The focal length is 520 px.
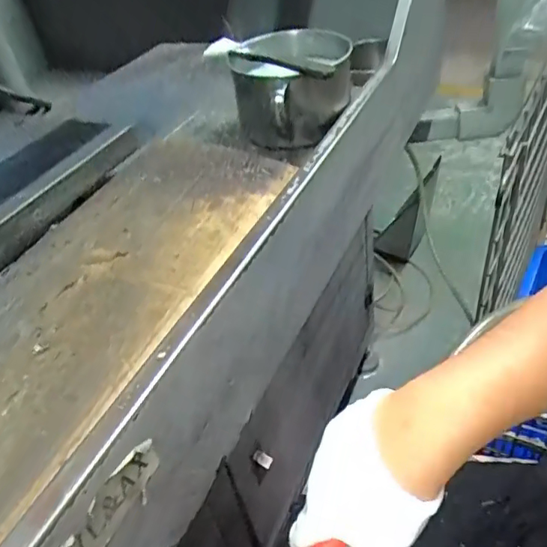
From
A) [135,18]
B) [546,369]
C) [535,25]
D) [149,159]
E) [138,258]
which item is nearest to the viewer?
[546,369]

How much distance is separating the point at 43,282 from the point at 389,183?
1.068 metres

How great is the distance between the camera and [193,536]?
677 mm

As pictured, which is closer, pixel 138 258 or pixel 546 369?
pixel 546 369

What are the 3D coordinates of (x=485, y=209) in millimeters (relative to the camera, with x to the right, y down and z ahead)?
(796, -241, 1969)

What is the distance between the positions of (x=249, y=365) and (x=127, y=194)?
7.78 inches

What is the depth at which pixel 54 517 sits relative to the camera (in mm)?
267

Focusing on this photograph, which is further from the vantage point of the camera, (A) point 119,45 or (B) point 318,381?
(A) point 119,45

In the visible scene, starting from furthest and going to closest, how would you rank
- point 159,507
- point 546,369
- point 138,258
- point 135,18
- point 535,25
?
1. point 135,18
2. point 535,25
3. point 138,258
4. point 159,507
5. point 546,369

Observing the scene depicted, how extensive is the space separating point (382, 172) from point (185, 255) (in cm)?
93.6

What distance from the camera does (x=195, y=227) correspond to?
45.2 centimetres

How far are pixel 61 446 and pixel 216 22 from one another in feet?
2.619

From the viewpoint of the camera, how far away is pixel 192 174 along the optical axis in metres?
0.505

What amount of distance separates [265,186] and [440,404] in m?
0.273

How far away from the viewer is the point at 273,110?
0.532 meters

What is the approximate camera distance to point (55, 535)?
26.6 cm

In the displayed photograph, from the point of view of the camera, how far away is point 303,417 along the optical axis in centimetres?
100.5

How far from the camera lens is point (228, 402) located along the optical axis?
417mm

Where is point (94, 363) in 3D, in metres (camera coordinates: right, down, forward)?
(-0.121, 0.060, 0.353)

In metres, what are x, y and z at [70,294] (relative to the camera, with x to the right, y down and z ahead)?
(-0.157, 0.016, 0.404)

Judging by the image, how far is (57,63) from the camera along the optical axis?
130.2 centimetres

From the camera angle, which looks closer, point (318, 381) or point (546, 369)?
point (546, 369)

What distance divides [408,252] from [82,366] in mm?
1400
